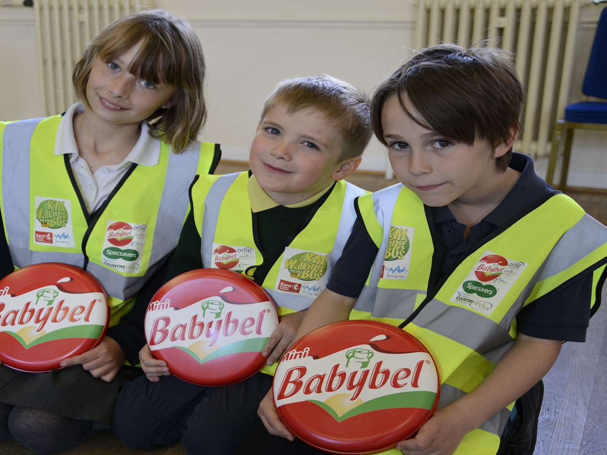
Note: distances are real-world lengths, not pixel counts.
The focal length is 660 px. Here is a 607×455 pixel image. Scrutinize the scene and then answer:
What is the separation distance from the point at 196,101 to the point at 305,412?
2.63ft

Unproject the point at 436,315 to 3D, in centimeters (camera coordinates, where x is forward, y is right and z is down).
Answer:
(121, 24, 16)

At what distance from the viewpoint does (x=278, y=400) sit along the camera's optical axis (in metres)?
1.14

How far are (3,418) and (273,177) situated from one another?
74 centimetres

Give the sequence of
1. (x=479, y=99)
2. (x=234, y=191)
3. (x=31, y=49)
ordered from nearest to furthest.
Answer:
1. (x=479, y=99)
2. (x=234, y=191)
3. (x=31, y=49)

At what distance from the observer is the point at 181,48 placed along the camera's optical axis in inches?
58.6

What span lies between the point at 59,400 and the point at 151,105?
0.68 metres

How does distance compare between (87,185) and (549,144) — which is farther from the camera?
(549,144)

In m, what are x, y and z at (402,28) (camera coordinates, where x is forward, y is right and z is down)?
(4.32, 0.64, -1.30)

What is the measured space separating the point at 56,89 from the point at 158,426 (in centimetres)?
448

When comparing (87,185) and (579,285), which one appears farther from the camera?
(87,185)

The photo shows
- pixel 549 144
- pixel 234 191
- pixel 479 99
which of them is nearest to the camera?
pixel 479 99

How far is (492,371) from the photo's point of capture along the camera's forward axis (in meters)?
1.14

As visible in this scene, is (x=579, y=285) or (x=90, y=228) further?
(x=90, y=228)

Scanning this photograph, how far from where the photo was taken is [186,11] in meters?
4.74

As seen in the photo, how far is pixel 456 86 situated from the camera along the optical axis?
111cm

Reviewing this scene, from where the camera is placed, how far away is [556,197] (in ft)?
3.83

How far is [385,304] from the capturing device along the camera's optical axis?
4.16ft

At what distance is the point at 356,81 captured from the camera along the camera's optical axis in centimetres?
450

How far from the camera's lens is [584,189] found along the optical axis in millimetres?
4181

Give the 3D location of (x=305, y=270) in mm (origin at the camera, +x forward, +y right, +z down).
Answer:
(1410, 4, 93)

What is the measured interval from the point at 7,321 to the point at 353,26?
3.53 meters

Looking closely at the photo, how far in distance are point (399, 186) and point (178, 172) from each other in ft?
1.85
